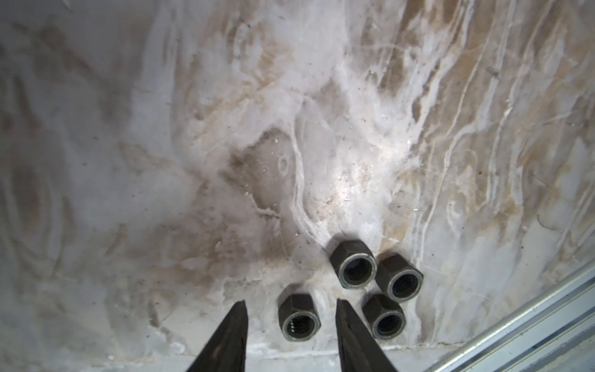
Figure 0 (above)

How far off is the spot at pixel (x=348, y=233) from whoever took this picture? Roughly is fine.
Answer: 112 mm
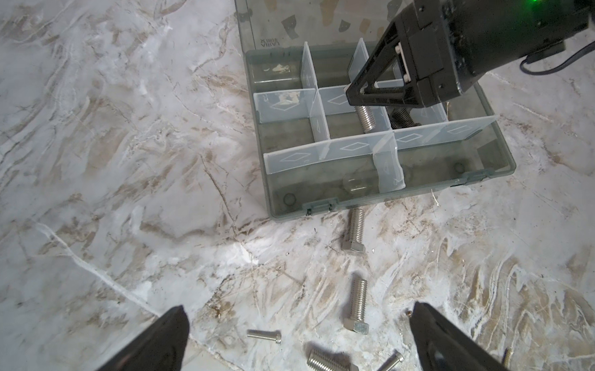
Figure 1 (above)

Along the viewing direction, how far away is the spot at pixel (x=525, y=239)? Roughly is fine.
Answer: 294 mm
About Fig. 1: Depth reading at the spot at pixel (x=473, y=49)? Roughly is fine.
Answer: 152 mm
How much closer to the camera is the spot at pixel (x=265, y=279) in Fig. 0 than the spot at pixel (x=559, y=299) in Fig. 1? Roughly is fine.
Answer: 161 mm
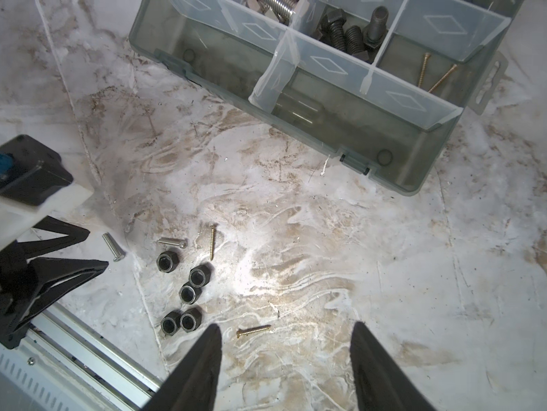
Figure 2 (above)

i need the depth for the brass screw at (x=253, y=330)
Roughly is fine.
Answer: 260 mm
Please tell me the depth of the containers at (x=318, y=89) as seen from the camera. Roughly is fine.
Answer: 236 mm
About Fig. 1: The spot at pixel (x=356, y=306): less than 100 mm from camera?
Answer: no
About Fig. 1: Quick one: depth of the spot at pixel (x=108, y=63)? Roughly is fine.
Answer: 314 mm
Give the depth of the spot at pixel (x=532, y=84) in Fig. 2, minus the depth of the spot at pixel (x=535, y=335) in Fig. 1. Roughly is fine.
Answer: -66 mm
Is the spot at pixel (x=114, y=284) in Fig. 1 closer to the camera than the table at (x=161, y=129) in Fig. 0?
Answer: no
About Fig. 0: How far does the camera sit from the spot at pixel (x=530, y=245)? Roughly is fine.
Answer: 131 mm
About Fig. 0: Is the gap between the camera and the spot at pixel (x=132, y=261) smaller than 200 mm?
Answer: yes
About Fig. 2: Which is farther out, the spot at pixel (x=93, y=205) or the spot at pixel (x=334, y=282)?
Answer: the spot at pixel (x=93, y=205)
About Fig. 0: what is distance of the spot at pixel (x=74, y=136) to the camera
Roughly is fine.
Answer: 84 mm
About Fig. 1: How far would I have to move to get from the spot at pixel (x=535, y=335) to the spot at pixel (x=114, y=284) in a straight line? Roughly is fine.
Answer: 478 mm
